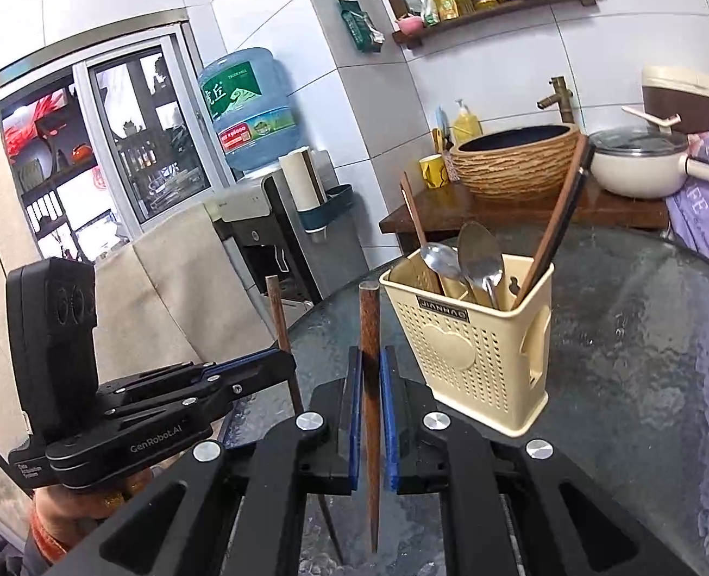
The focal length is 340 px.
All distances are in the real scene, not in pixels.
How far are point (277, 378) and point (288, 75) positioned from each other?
1.074 metres

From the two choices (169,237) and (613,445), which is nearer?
(613,445)

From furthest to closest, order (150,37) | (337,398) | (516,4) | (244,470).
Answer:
(150,37)
(516,4)
(337,398)
(244,470)

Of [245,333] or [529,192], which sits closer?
[529,192]

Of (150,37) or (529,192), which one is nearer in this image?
(529,192)

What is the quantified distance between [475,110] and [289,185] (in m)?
0.708

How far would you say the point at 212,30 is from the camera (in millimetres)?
959

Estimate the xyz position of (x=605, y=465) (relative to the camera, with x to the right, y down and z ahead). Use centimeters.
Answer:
(21.1, 15.7, 19.6)

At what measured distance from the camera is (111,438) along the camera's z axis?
0.314 feet

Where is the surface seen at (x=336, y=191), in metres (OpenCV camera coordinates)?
(-0.057, -0.297, 1.004)

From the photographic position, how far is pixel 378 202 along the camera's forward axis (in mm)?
1022

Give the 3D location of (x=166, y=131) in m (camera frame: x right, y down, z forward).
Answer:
(-0.713, -0.572, 1.009)

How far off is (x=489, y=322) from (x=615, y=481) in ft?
0.621

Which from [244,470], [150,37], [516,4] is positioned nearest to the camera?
[244,470]

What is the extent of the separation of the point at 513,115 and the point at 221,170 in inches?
42.37

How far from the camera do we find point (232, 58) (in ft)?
2.527

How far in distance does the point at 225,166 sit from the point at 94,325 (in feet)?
3.758

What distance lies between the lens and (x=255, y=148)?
0.915 meters

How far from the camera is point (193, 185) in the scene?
1.102 metres

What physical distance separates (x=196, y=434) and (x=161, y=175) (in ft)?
3.949

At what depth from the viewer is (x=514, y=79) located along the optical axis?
0.857 m

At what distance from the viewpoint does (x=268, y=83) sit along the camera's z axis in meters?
0.858

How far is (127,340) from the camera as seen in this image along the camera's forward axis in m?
0.897
